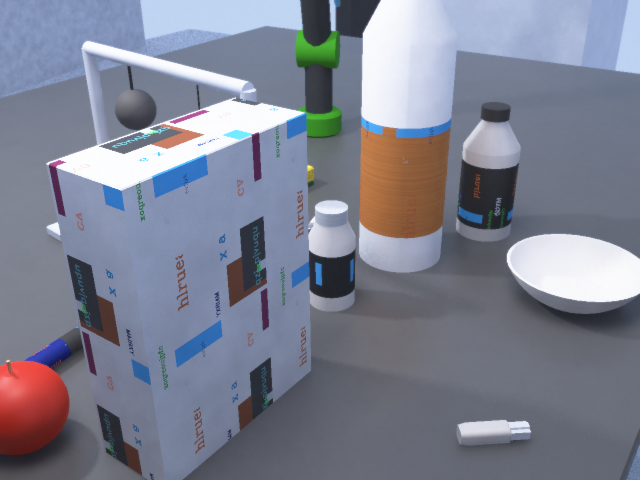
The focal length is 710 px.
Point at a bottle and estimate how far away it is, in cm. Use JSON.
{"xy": [332, 258], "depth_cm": 63.8}
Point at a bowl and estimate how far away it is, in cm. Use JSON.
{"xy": [575, 272], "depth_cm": 71.4}
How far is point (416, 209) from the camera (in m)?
0.696
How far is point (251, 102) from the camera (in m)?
0.506
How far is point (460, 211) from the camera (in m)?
0.794
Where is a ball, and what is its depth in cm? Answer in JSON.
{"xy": [135, 109], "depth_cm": 72.2}
